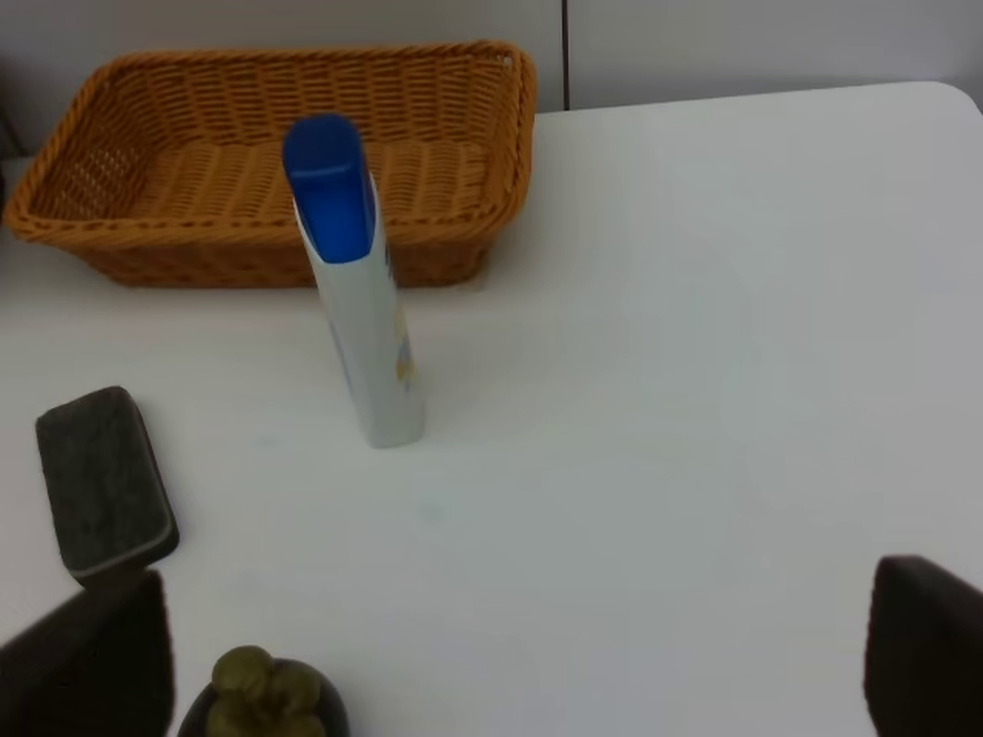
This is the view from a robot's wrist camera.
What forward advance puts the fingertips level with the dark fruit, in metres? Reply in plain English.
Looks like 0.158 m.
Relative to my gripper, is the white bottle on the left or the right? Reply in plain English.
Hmm, left.
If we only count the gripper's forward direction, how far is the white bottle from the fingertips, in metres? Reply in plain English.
That'd be 0.268 m.
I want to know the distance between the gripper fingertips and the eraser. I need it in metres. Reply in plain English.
0.372 m, roughly.
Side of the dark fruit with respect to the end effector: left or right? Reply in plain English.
I'd say left.
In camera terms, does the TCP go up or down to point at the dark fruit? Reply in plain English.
The gripper should go down.
